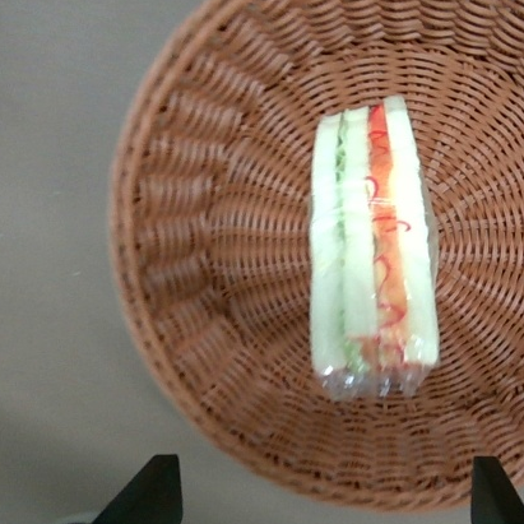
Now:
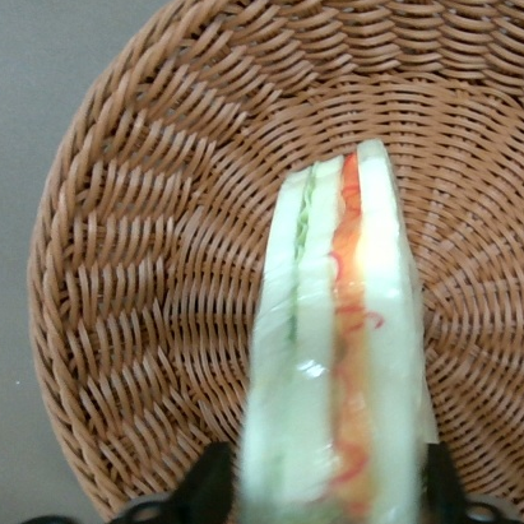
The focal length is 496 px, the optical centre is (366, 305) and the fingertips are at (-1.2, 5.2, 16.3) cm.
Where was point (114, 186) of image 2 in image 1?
[184, 112]
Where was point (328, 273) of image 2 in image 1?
[366, 191]
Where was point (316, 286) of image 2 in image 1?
[357, 200]
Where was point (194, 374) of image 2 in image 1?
[228, 276]
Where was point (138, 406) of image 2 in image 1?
[184, 294]
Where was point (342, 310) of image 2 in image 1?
[378, 218]
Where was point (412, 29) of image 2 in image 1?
[433, 9]
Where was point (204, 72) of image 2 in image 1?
[265, 26]
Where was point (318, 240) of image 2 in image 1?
[355, 167]
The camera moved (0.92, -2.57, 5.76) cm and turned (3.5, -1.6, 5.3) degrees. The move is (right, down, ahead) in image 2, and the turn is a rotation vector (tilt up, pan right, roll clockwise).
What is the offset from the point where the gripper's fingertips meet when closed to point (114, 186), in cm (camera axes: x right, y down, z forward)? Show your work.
Match in image 1: (184, 112)
Lens distortion: small
With the camera's turn undone = (184, 112) rotated by (-3.5, 1.6, -5.3) degrees = (188, 164)
Parallax in x = 188 − 114 = 74 px
Pixels from centre = 188 − 366 = -178 px
Depth = (focal length × move right − pixels from centre × move ahead) ÷ parallax = (496 × 0.92 − (-178) × 5.76) ÷ 74 = (456.32 − (-1025.28)) ÷ 74 = 1481.6 ÷ 74 = 20.0 cm
Right of the camera = (x − centre x) × depth ÷ focal length = (114 − 366) × 20.0 ÷ 496 = -10.2 cm
Down from the camera = (y − centre y) × depth ÷ focal length = (186 − 305) × 20.0 ÷ 496 = -4.8 cm
From the fingertips = (right, down, depth) − fingertips = (-10.2, -4.8, 20.0) − (-1.2, 5.2, 16.3) = (-9.0, -10.0, 3.7) cm
Between the fingers? no
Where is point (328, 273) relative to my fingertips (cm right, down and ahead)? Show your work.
Match in image 1: (366, 191)
Lens distortion: small
With the camera's turn undone = (366, 191) rotated by (-3.5, 1.6, -5.3) degrees = (371, 222)
Parallax in y = 222 − 273 = -51 px
Pixels from centre = 222 − 305 = -83 px
Depth = (focal length × move down − pixels from centre × move ahead) ÷ parallax = (496 × (-2.57) − (-83) × 5.76) ÷ (-51) = (-1274.72 − (-478.08)) ÷ (-51) = -796.64 ÷ (-51) = 15.6 cm
Right of the camera = (x − centre x) × depth ÷ focal length = (328 − 366) × 15.6 ÷ 496 = -1.2 cm
Down from the camera = (y − centre y) × depth ÷ focal length = (273 − 305) × 15.6 ÷ 496 = -1.0 cm
From the fingertips = (right, down, depth) − fingertips = (-1.2, -1.0, 15.6) − (-1.2, 5.2, 16.3) = (0.0, -6.2, -0.7) cm
Between the fingers? no
